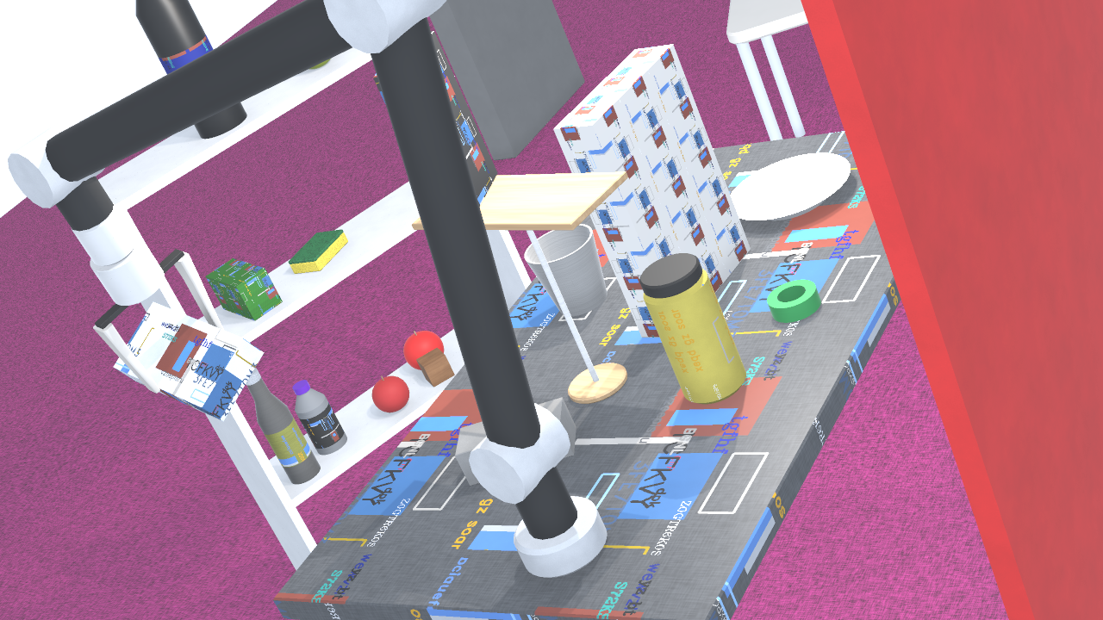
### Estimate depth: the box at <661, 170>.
1.82 meters

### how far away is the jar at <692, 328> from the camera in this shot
1.66 meters

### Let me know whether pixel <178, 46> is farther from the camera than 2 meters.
Yes

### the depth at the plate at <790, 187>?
2.05 meters

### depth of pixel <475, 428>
1.76 meters

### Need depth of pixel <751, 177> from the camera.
2.08 meters

